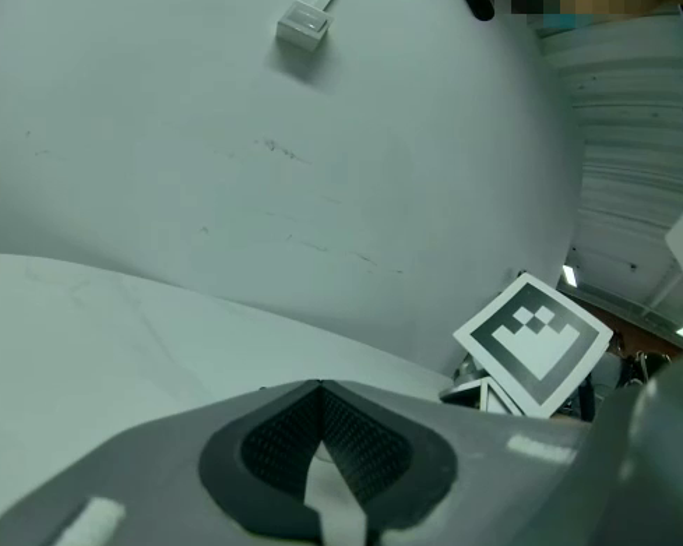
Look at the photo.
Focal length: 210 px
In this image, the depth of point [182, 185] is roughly 0.29 metres.
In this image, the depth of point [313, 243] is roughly 0.42 metres.
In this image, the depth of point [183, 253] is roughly 0.33 metres.
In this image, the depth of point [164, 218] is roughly 0.29 metres.
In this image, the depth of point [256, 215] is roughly 0.36 metres.
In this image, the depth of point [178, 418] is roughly 0.05 metres.
